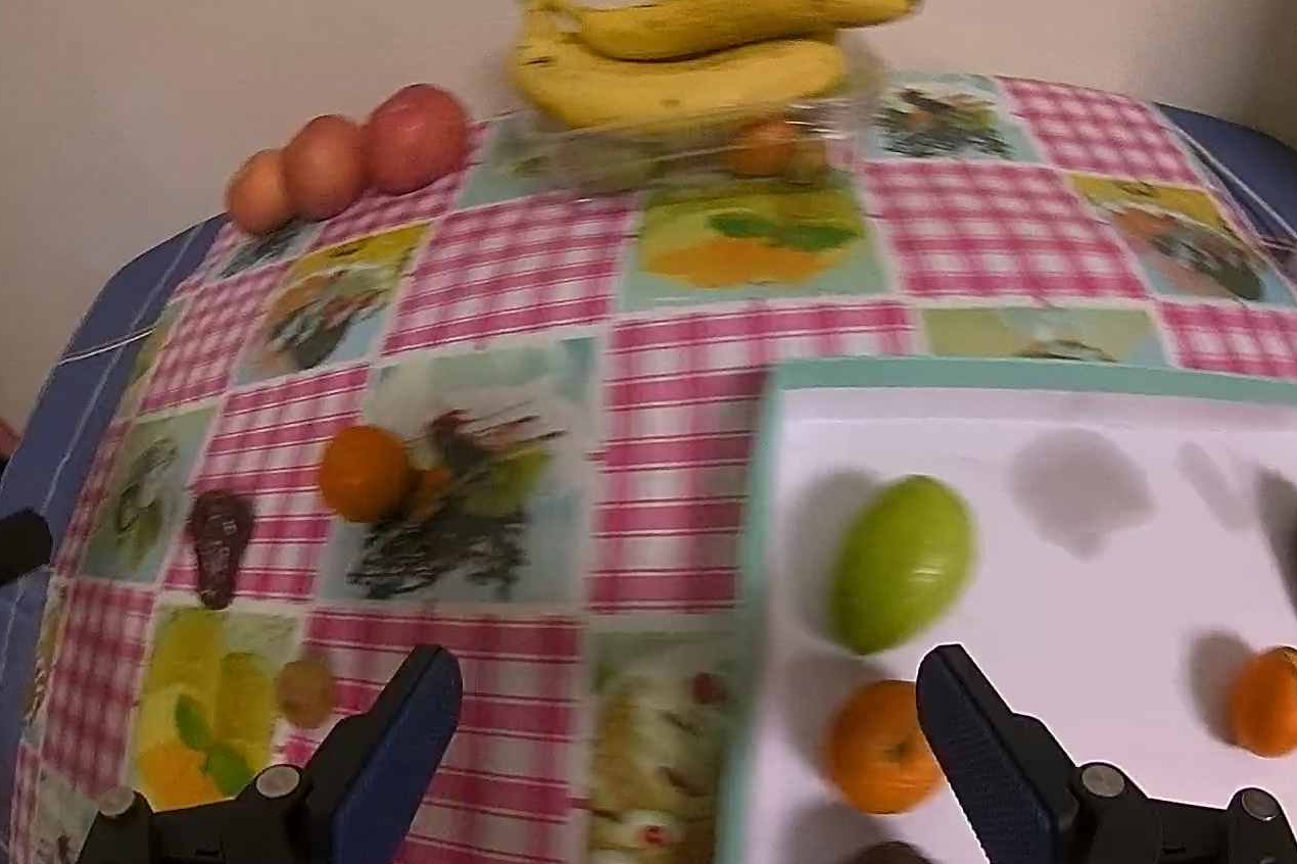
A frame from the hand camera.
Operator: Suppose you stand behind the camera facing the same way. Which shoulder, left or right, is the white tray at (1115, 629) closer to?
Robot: Right
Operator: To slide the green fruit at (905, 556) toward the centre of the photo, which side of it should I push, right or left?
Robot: Right
